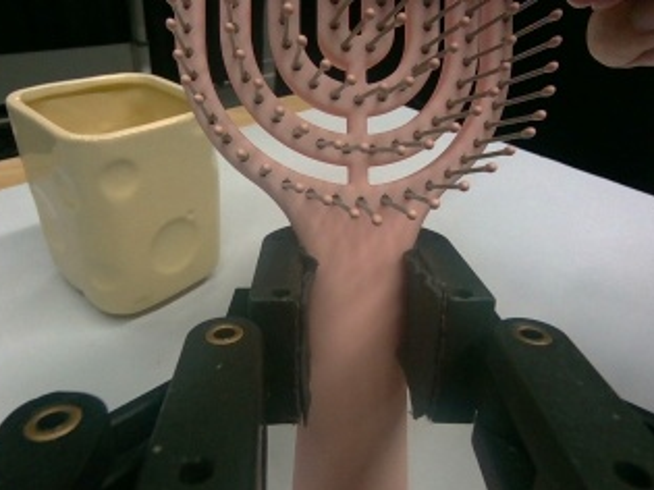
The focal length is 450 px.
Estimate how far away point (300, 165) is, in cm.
43.0
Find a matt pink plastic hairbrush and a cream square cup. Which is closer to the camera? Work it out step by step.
Matt pink plastic hairbrush: at (356, 219), depth ≈ 8.8 cm
Cream square cup: at (115, 148), depth ≈ 19.5 cm
Comparison: 8.8 < 19.5
Closer to the camera: matt pink plastic hairbrush
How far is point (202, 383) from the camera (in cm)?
6.1
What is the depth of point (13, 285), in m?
0.269
